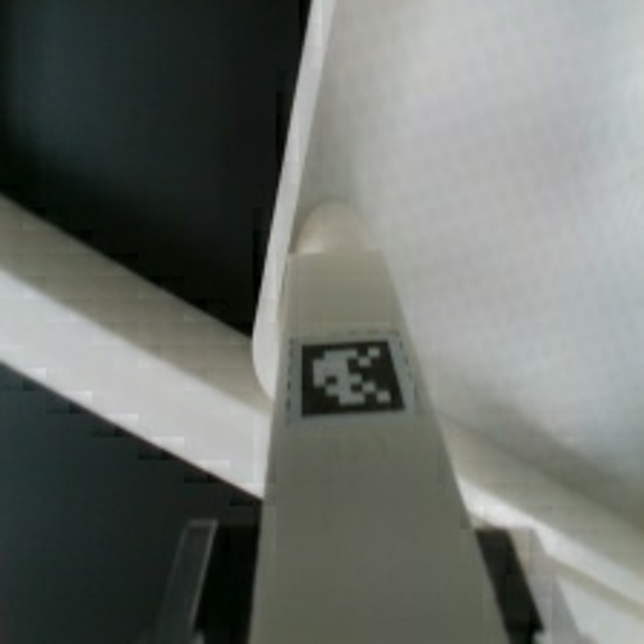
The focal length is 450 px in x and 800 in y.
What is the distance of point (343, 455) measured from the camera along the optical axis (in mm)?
77

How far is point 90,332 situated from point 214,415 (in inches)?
1.78

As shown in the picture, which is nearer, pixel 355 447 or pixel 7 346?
pixel 355 447

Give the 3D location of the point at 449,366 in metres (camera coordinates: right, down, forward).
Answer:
(0.052, 0.012, 0.191)

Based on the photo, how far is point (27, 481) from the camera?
21.1 centimetres

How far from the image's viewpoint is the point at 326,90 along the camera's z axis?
167 mm

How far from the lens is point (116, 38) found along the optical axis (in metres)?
0.167

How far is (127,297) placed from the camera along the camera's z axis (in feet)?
0.567

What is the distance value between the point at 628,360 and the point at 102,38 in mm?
218

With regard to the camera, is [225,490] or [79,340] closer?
[79,340]

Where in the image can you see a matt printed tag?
[352, 378]

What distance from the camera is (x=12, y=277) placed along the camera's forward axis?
15.6 centimetres

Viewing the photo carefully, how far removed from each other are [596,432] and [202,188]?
0.572ft

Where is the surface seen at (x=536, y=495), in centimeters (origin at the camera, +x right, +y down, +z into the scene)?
(8.6, 4.1, 18.7)

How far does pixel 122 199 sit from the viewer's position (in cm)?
18.0

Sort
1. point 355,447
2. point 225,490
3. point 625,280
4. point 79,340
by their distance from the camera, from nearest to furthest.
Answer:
point 355,447 < point 79,340 < point 625,280 < point 225,490

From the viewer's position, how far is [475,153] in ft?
0.562
